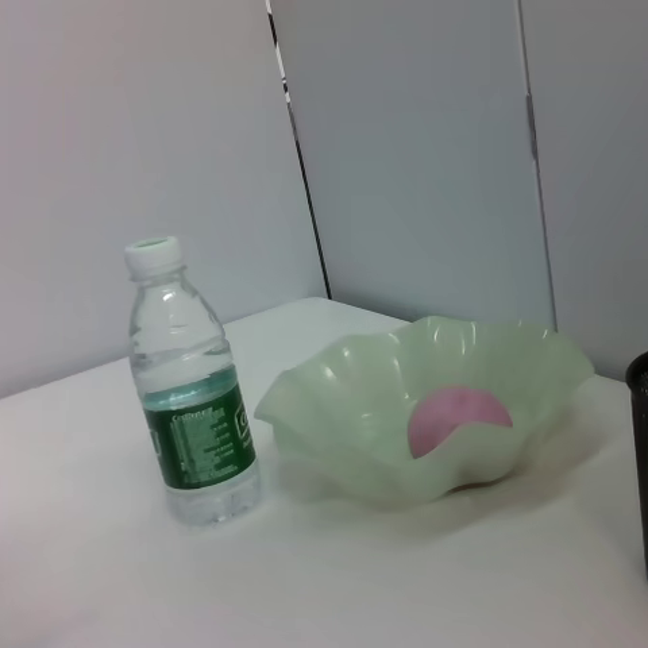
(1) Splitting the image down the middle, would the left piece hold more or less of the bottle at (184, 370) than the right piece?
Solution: more
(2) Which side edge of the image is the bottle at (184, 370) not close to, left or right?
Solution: right
